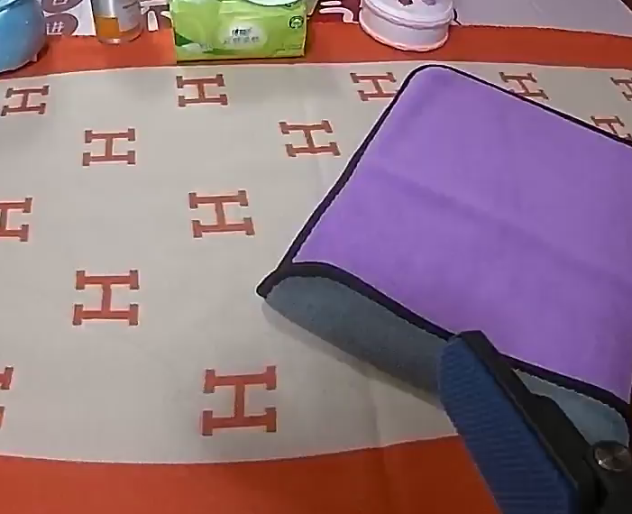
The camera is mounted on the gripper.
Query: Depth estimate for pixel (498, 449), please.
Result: 98mm
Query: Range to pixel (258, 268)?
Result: 398mm
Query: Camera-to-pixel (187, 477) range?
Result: 309mm
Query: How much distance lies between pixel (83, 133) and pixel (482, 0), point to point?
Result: 542mm
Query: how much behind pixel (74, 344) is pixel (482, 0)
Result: 326mm
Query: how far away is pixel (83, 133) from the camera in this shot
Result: 451mm
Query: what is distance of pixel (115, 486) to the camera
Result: 297mm
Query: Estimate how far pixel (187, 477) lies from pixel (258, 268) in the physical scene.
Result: 157mm
